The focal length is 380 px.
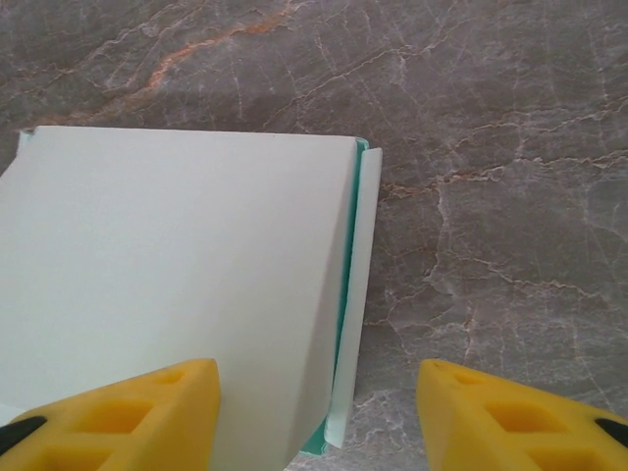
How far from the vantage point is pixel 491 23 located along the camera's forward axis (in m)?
0.164

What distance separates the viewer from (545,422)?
67mm

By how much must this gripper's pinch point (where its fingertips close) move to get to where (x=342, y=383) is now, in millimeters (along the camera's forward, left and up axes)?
(31, -8, -14)

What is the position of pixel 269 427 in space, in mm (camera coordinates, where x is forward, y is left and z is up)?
(95, 12, -49)

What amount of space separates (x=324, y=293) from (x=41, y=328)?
3.67 inches

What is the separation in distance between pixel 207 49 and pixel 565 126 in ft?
0.563

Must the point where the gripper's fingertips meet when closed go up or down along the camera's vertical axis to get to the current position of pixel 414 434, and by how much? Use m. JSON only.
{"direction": "down", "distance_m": 0.048}

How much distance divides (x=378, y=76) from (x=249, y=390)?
0.142 meters

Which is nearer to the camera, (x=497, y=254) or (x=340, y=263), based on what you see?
(x=340, y=263)

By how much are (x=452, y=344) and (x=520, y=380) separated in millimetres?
28

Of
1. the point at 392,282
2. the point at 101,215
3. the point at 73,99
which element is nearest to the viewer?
the point at 101,215

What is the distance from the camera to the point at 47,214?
0.142 metres

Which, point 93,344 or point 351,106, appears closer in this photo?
point 93,344

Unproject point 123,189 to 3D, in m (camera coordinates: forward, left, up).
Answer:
(0.141, 0.072, 0.016)

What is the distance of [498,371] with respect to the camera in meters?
0.151

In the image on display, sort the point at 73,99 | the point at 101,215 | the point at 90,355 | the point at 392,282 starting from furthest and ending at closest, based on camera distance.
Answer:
the point at 73,99 > the point at 392,282 > the point at 101,215 > the point at 90,355

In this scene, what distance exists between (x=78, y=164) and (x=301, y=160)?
0.091m

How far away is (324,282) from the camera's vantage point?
0.377 ft

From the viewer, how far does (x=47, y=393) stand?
11.4 cm

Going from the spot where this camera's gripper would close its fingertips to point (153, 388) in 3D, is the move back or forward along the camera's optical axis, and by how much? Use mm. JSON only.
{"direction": "back", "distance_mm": 19}

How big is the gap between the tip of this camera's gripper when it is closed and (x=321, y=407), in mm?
26

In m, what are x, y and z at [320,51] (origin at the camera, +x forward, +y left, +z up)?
(0.182, -0.001, 0.086)

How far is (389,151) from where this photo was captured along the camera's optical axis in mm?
170

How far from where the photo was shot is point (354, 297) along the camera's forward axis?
0.433ft

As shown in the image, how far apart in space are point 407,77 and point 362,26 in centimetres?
3.4

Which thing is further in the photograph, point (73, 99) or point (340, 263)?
point (73, 99)

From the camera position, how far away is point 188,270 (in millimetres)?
123
